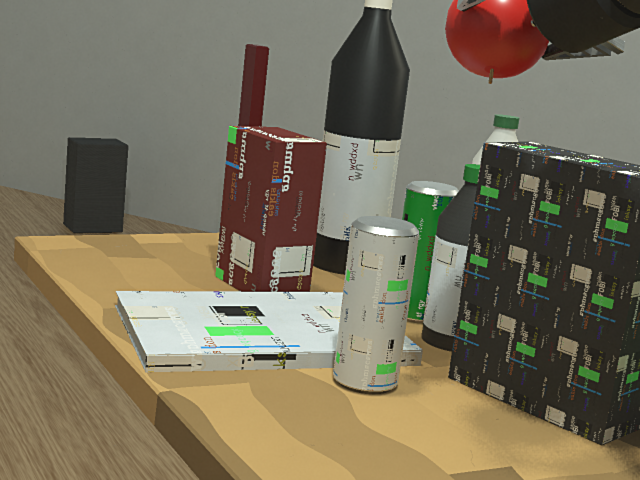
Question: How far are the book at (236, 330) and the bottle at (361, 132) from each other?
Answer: 0.324 meters

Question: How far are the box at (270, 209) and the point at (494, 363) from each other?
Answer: 0.278 meters

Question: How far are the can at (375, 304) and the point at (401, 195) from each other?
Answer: 3.276 meters

